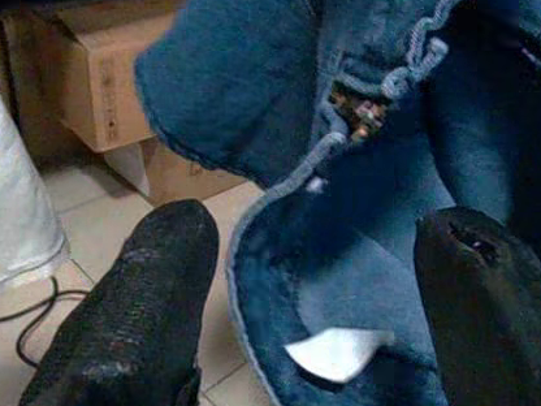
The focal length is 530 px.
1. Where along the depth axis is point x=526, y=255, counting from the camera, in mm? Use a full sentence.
Point x=526, y=255 lies at roughly 77 millimeters from the camera.
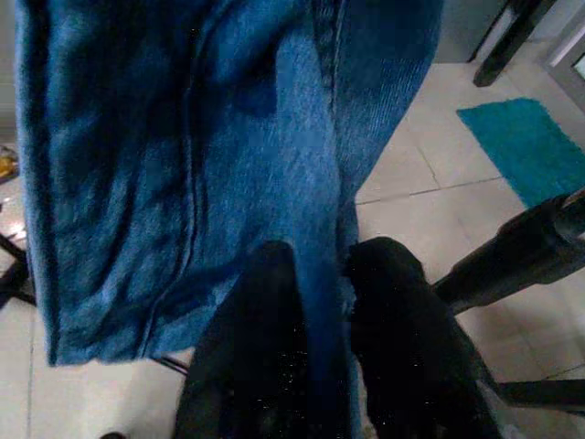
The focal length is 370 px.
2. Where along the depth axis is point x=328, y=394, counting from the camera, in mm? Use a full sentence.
Point x=328, y=394 lies at roughly 66 millimeters from the camera.
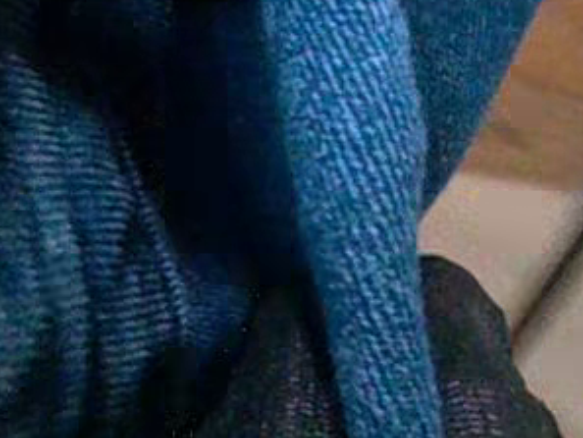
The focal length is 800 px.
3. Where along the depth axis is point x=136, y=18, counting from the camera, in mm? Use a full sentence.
Point x=136, y=18 lies at roughly 78 millimeters from the camera.
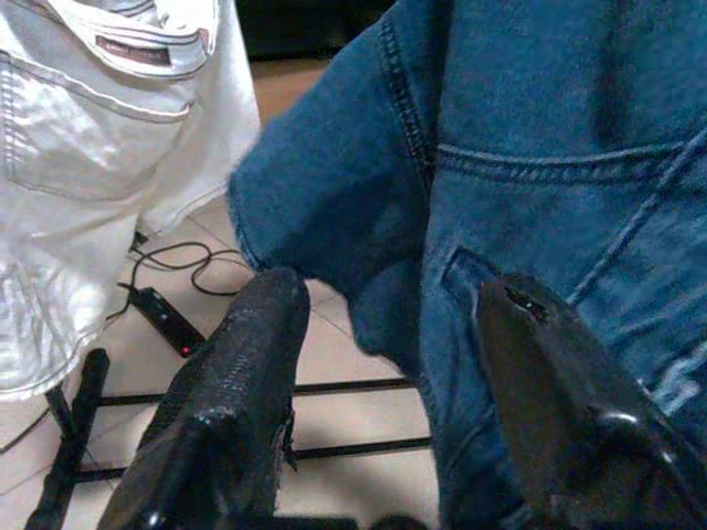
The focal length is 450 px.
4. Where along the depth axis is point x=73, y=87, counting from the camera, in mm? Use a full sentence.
Point x=73, y=87 lies at roughly 361 millimeters from the camera.
